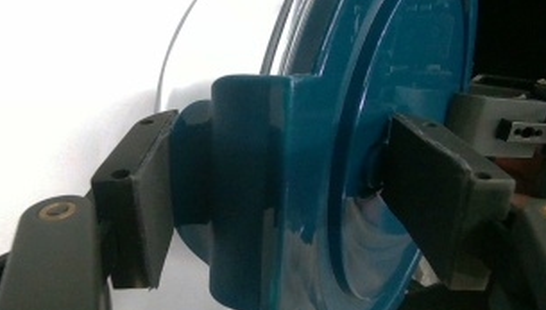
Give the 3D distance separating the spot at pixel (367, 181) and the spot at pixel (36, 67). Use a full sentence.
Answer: The spot at pixel (367, 181) and the spot at pixel (36, 67) sit about 12.5 cm from each other.
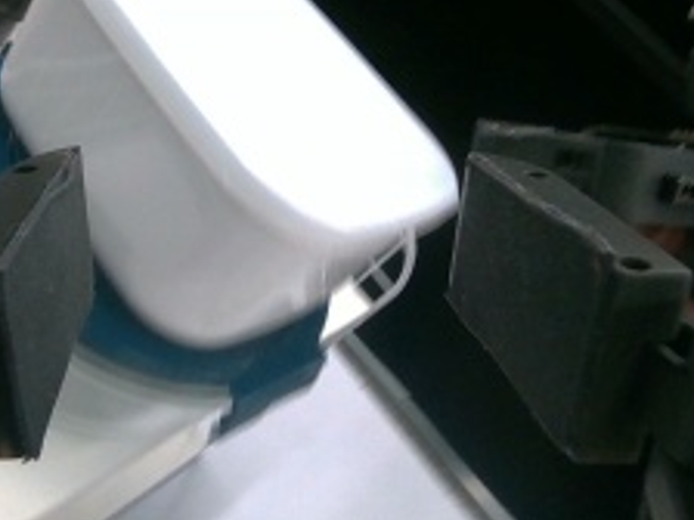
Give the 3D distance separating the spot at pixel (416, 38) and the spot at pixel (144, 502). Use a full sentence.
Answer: The spot at pixel (416, 38) and the spot at pixel (144, 502) sit about 112.1 cm from each other.
